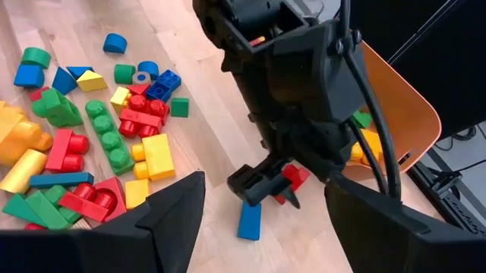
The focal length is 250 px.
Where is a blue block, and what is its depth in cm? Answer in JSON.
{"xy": [250, 219], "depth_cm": 37.1}
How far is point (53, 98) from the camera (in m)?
0.34
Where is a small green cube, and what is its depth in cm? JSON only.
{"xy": [179, 102], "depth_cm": 43.7}
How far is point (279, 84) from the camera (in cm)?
20.6
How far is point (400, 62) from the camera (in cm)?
135.6
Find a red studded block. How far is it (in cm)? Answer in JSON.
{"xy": [71, 143], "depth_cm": 36.3}
